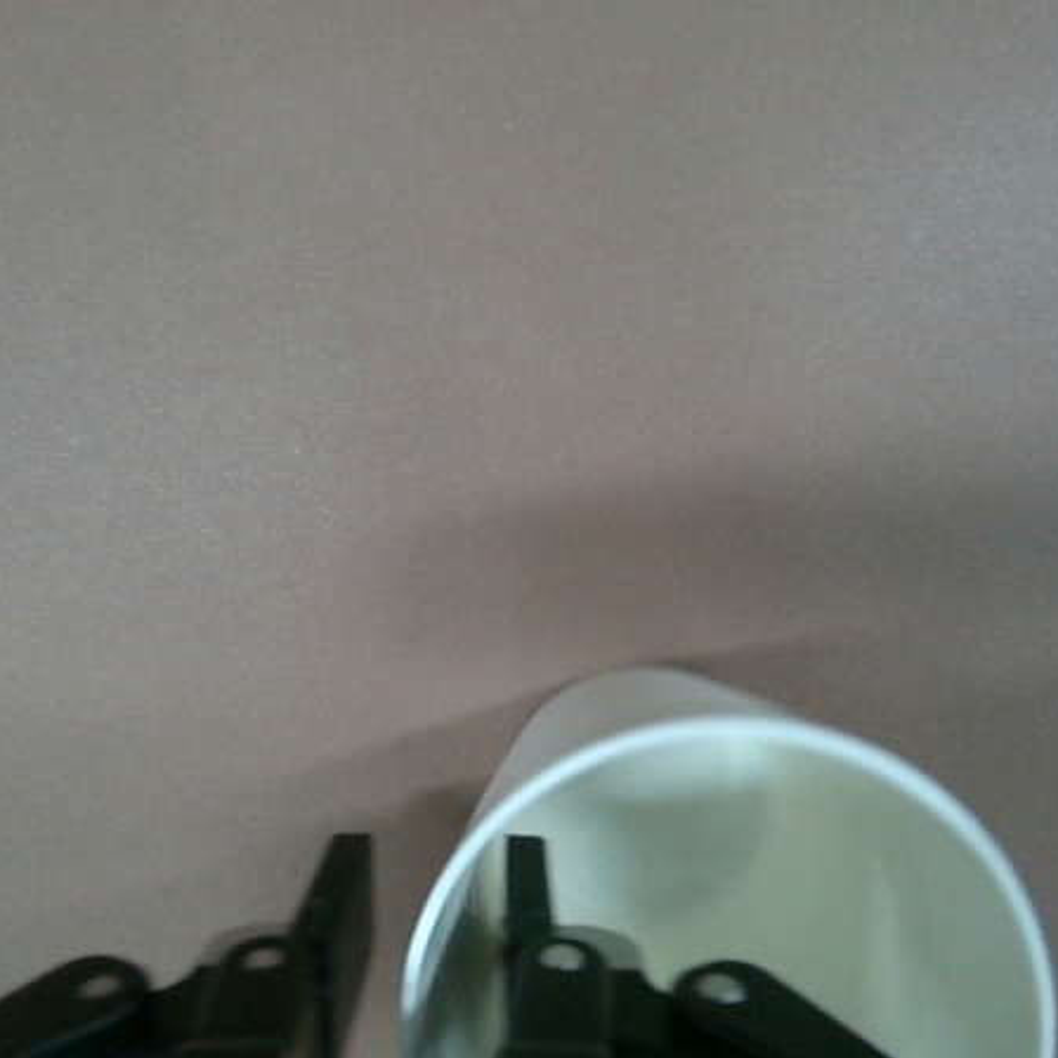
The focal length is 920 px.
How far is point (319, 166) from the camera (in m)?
0.180
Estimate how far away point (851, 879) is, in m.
0.159
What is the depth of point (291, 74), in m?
0.178
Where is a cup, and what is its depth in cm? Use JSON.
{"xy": [716, 827], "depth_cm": 18.4}
